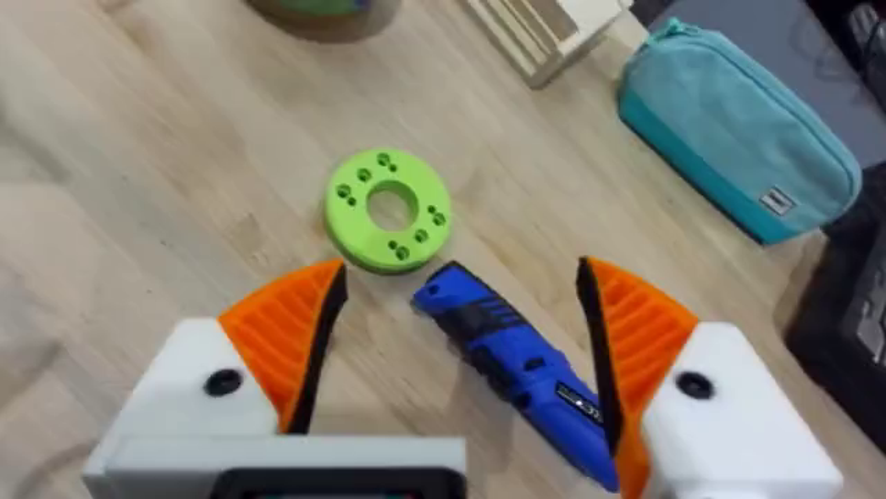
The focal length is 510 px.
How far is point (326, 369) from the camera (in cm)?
32.8
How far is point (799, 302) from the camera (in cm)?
50.0
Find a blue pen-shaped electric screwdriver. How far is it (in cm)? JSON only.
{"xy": [515, 363], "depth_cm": 33.2}
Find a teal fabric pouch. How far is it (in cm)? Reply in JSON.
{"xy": [749, 128], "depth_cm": 43.7}
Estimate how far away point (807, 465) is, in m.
0.13
